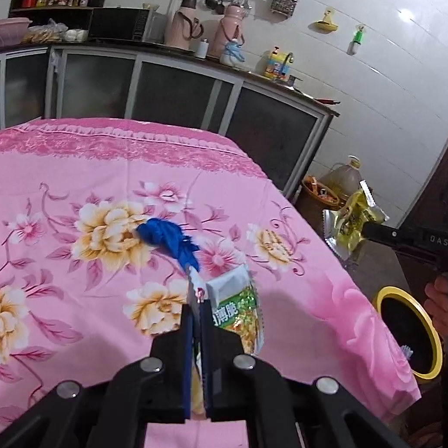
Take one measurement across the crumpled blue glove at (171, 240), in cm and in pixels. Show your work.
Actual size ≈ 9.0 cm
Opposite edges: (145, 222), (198, 260)
Size in pixels = √((198 - 145)² + (260 - 222)²) = 65 px
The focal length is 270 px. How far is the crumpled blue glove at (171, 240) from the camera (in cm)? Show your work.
Depth = focal length × actual size / size in pixels = 270 × 9.0 / 65 = 37.4 cm
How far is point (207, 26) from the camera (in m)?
1.35
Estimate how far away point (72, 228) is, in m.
0.35
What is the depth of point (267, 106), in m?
1.22
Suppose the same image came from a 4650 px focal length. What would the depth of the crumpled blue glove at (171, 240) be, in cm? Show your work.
Depth = focal length × actual size / size in pixels = 4650 × 9.0 / 65 = 643.8 cm
